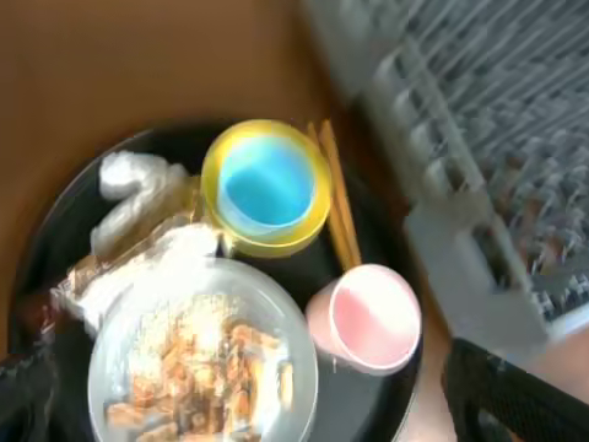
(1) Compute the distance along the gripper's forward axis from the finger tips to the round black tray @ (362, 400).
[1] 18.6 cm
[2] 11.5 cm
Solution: [1]
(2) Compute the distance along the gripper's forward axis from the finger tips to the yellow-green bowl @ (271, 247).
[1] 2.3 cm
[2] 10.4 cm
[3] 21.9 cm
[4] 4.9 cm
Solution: [3]
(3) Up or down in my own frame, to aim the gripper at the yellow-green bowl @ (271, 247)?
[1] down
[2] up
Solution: [1]
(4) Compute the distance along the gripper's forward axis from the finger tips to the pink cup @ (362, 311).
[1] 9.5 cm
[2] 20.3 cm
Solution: [2]
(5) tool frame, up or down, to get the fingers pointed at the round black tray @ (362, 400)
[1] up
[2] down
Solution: [2]
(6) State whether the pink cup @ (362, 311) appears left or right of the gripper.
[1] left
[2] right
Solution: [2]
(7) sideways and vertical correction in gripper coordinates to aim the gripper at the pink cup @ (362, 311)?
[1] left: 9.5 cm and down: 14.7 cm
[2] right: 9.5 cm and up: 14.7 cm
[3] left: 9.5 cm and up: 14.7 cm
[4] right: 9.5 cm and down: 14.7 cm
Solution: [4]
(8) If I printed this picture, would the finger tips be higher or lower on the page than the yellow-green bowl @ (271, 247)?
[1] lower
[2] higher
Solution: [1]
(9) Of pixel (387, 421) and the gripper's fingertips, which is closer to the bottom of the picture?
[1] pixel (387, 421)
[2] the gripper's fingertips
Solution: [1]
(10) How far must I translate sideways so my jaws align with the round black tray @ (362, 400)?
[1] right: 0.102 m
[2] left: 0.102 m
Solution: [1]
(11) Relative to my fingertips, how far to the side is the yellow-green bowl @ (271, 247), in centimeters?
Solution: right: 1.6 cm
